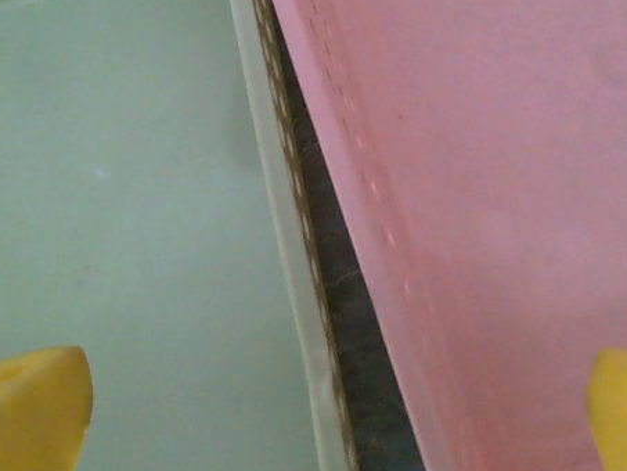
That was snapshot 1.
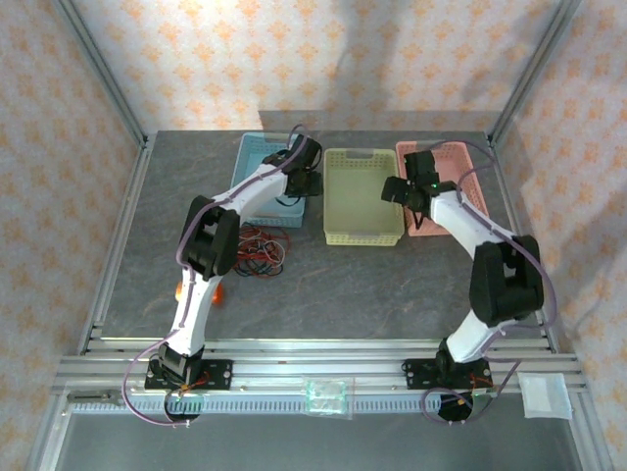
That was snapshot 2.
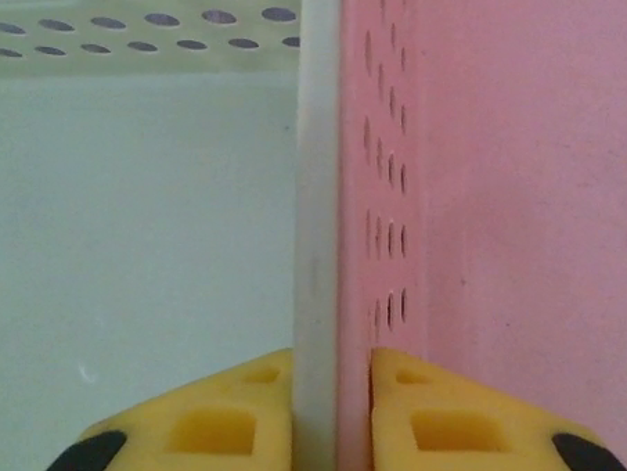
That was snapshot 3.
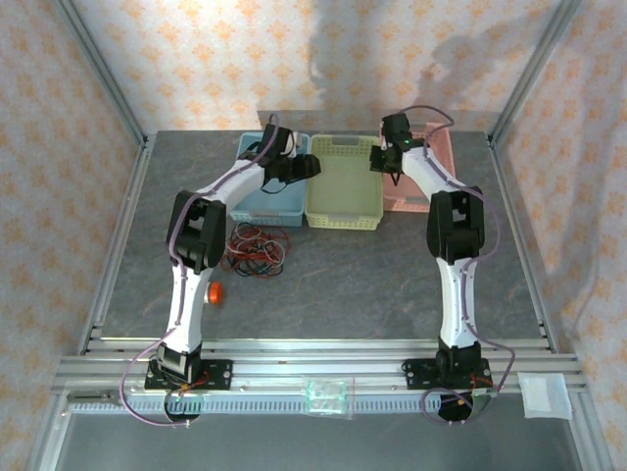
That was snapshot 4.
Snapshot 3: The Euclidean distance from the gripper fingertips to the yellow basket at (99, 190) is 11.4 centimeters.
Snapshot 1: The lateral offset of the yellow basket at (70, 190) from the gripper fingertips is 11.2 centimeters left.
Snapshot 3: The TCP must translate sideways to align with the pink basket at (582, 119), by 6.6 centimeters right.
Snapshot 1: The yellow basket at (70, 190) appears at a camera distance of 22.5 centimeters.
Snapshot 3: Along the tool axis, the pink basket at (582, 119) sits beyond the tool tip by 6.9 centimeters.
